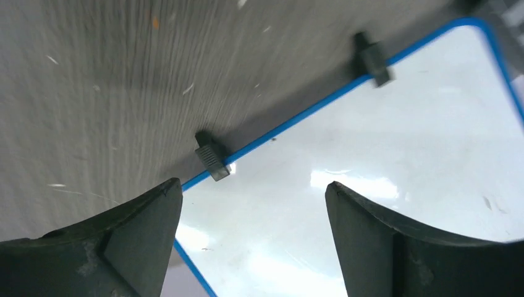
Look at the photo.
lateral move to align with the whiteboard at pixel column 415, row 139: 13.4 cm to the right
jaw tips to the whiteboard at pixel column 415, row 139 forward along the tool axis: 6.8 cm
